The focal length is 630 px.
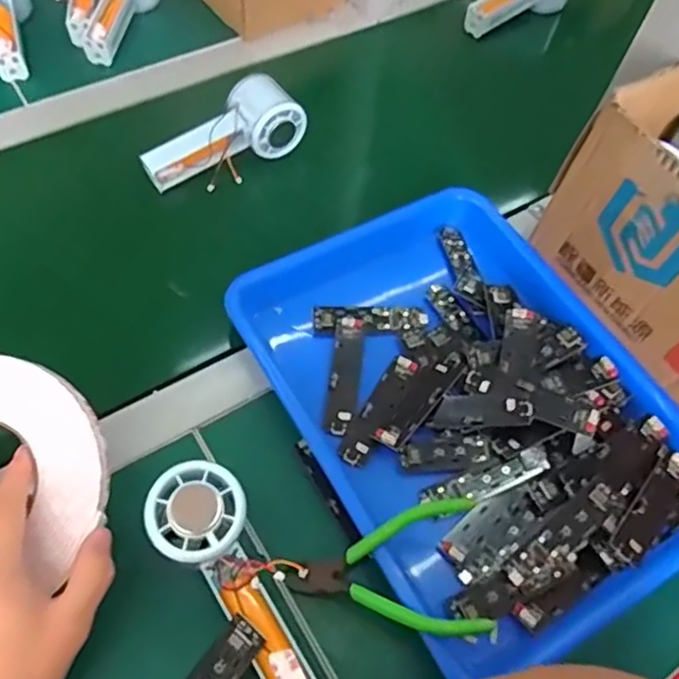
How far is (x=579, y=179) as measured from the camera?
468 millimetres

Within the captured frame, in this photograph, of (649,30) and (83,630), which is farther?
(649,30)

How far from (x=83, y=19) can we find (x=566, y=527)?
26.21 inches

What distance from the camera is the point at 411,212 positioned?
21.84 inches

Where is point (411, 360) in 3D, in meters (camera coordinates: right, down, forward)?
(0.056, 0.016, 0.492)

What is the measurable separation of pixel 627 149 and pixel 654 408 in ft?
0.647

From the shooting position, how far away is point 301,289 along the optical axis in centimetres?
52.3

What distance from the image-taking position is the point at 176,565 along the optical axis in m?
0.366

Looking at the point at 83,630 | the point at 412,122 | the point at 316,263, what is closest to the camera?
the point at 83,630

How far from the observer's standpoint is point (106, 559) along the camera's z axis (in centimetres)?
35.2

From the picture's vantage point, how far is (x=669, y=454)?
45.9cm

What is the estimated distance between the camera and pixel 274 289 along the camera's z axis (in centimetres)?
51.2

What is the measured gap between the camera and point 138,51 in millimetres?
747

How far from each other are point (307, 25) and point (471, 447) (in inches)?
20.58

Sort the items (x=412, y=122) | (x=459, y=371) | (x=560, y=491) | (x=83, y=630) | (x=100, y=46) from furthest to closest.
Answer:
1. (x=412, y=122)
2. (x=100, y=46)
3. (x=459, y=371)
4. (x=560, y=491)
5. (x=83, y=630)

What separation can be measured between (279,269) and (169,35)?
0.421m

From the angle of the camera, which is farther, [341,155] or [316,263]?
[341,155]

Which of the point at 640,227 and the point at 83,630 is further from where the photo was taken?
the point at 640,227

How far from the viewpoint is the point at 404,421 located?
46.2 cm

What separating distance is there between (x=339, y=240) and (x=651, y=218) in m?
0.233

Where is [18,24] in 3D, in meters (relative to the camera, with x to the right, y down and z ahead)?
(-0.346, -0.339, 0.665)

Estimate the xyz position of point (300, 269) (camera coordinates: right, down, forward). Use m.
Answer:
(-0.033, -0.058, 0.522)

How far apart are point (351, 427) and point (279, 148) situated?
0.293 meters
